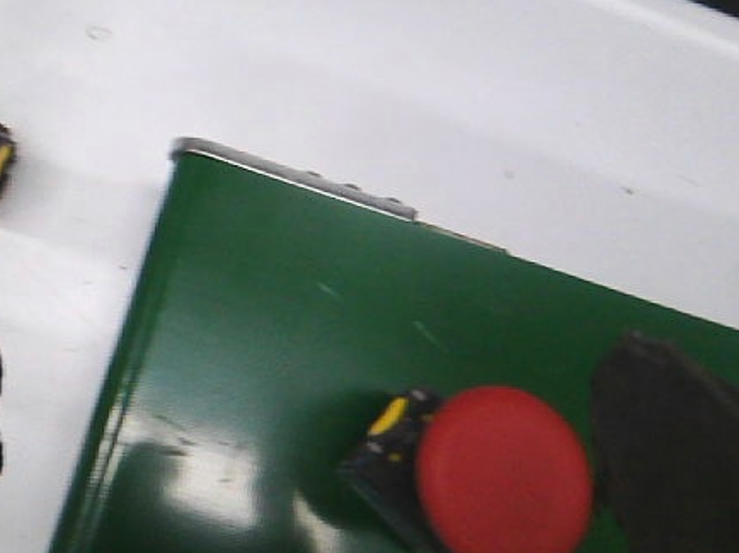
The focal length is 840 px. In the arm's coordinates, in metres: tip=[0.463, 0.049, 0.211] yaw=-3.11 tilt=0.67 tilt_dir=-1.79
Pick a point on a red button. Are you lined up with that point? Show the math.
Red button: at (499, 480)
Spot straight below the gripper: (199, 450)
Gap right in the picture ≈ 0.053 m
Gap up in the picture ≈ -0.005 m
Picture right, in the arm's axes = (cos(yaw), sin(yaw)) = (cos(-3.11), sin(-3.11)) = (-1.000, -0.032)
Picture up, in the arm's axes = (-sin(yaw), cos(yaw)) = (0.032, -1.000)
Move = gap right × picture right + gap up × picture up = 0.053 × (-1.000, -0.032) + (-0.005) × (0.032, -1.000) = (-0.053, 0.003) m
Target = tip + move = (0.463, 0.049) + (-0.053, 0.003) = (0.410, 0.052) m
Distance to move = √((-0.053)² + 0.003²) = 0.053 m
Lined up (within 0.02 m)? 0.053 ≥ 0.02, so no
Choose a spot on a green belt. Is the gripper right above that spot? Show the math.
Green belt: at (271, 397)
Spot straight below the gripper: (199, 450)
Gap right in the picture ≈ 0.020 m
Gap up in the picture ≈ 0.015 m
Picture right, in the arm's axes = (cos(yaw), sin(yaw)) = (cos(-3.11), sin(-3.11)) = (-1.000, -0.032)
Picture up, in the arm's axes = (-sin(yaw), cos(yaw)) = (0.032, -1.000)
Move = gap right × picture right + gap up × picture up = 0.020 × (-1.000, -0.032) + 0.015 × (0.032, -1.000) = (-0.020, -0.016) m
Target = tip + move = (0.463, 0.049) + (-0.020, -0.016) = (0.443, 0.033) m
Distance to move = √((-0.020)² + (-0.016)²) = 0.026 m
Lined up (within 0.02 m)? 0.026 ≥ 0.02, so no
